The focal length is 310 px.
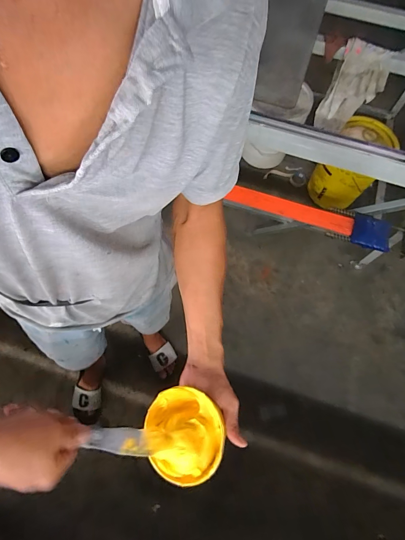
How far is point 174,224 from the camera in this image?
47.3 cm

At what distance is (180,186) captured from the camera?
0.334 m

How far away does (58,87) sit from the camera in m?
0.191

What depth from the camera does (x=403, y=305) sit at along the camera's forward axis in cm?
142.9

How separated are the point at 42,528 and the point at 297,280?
4.826 feet

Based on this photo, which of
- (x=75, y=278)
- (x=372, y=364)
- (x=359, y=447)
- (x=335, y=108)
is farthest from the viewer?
(x=372, y=364)

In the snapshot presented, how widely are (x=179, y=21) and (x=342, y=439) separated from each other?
1409 mm

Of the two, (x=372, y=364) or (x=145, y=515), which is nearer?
(x=145, y=515)

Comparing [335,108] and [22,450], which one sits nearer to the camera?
[22,450]

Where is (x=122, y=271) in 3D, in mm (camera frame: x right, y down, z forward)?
(-109, 2, 414)

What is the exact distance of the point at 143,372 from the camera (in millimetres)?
1278

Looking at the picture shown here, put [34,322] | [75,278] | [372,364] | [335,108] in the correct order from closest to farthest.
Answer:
1. [75,278]
2. [34,322]
3. [335,108]
4. [372,364]

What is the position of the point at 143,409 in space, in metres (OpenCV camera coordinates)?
(-0.239, 0.560, 1.228)

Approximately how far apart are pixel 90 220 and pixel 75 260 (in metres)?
0.050

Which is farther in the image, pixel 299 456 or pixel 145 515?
pixel 299 456

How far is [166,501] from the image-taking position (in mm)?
1142

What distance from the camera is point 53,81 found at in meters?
0.187

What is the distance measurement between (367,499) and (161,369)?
3.067 feet

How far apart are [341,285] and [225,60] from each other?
141.6 cm

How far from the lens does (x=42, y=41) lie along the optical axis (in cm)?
17.0

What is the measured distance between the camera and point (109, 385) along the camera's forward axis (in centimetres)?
126.0

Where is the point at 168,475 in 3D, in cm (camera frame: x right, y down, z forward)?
(-4.6, 27.6, 41.0)

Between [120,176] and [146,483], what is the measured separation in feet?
4.193
